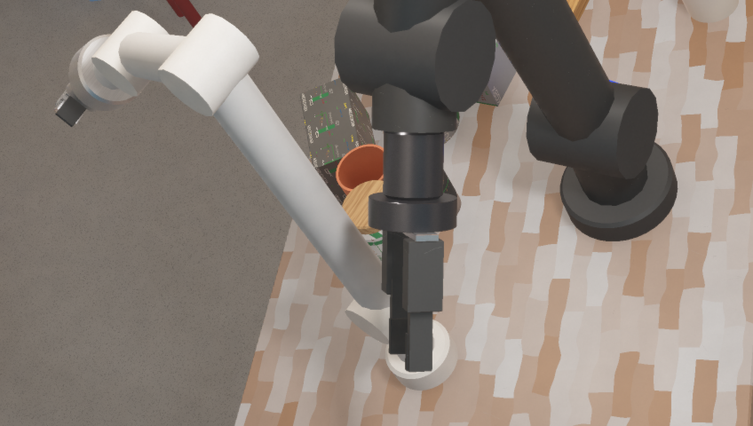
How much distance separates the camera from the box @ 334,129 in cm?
162cm
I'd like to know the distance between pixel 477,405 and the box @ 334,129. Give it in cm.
39cm
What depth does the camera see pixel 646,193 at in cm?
145cm
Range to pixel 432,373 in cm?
144cm
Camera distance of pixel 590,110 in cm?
133cm
